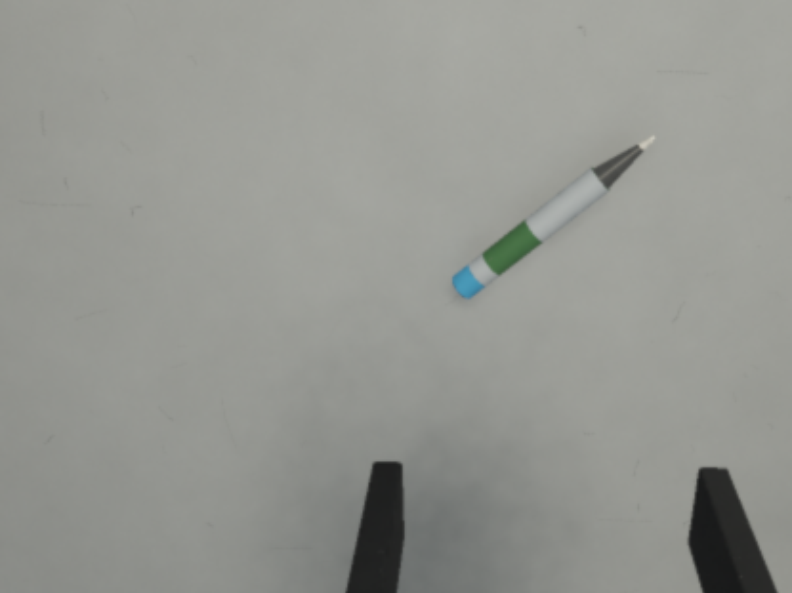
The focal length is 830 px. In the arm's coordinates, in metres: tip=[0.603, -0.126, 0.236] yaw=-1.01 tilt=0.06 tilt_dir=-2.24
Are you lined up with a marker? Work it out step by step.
Marker: at (544, 222)
Spot straight below the gripper: (499, 46)
Offset right in the image ≈ 0.025 m
Offset up in the image ≈ -0.084 m
Image right, in the arm's axes = (cos(yaw), sin(yaw)) = (cos(-1.01), sin(-1.01)) = (0.532, -0.847)
Image up, in the arm's axes = (-sin(yaw), cos(yaw)) = (0.847, 0.532)
Move = offset right × image right + offset up × image up = 0.025 × (0.532, -0.847) + (-0.084) × (0.847, 0.532) = (-0.058, -0.066) m
Target = tip + move = (0.603, -0.126) + (-0.058, -0.066) = (0.545, -0.192) m
Length of the move = √((-0.058)² + (-0.066)²) = 0.088 m
Lined up (within 0.02 m)? 0.088 ≥ 0.02, so no
